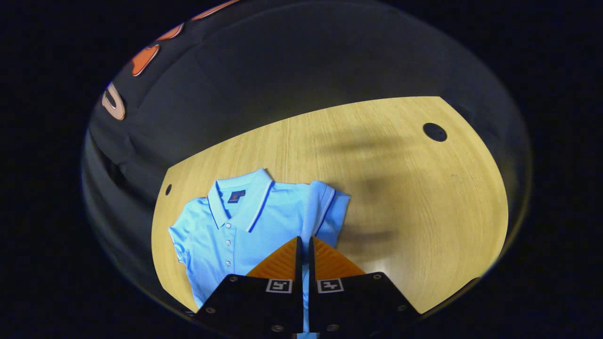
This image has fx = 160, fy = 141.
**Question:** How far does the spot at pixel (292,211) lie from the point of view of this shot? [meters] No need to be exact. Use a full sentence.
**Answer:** The distance between the lens and the spot at pixel (292,211) is 0.21 meters.

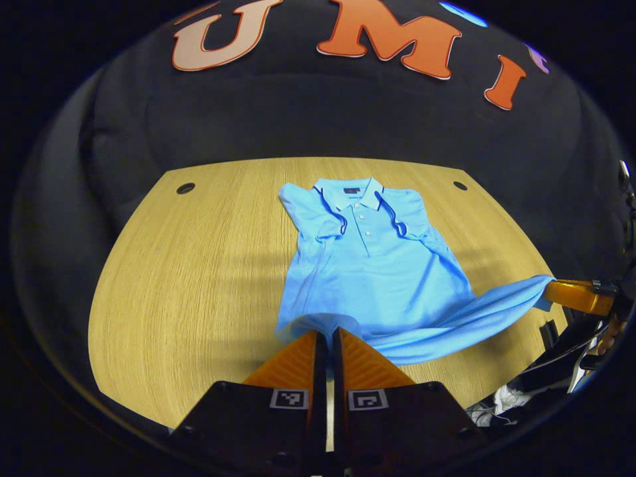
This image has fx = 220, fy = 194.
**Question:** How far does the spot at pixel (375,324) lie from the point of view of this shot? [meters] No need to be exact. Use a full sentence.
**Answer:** The distance between the lens and the spot at pixel (375,324) is 0.27 meters.

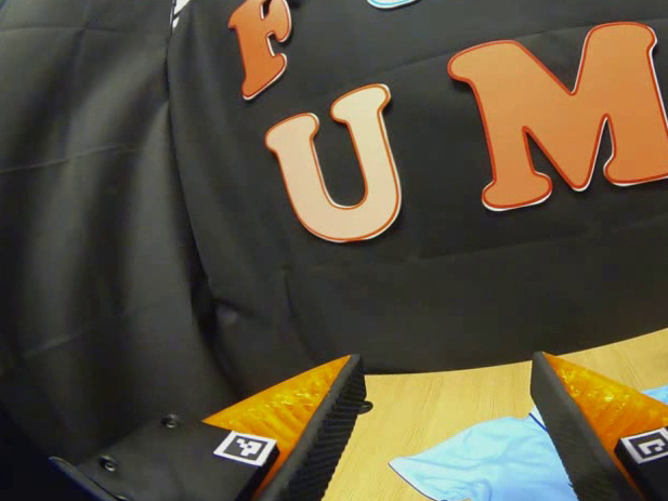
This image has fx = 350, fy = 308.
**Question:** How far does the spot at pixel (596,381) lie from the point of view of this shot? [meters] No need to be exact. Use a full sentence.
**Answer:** The distance between the lens and the spot at pixel (596,381) is 0.09 meters.

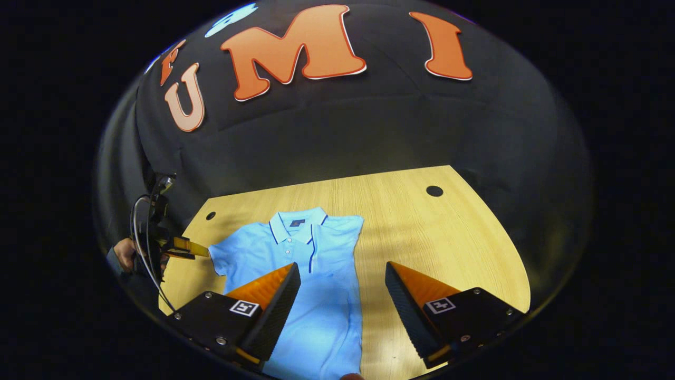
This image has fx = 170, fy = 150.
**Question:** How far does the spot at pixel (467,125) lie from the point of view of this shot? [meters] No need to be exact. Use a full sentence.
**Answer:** The distance between the lens and the spot at pixel (467,125) is 0.35 meters.

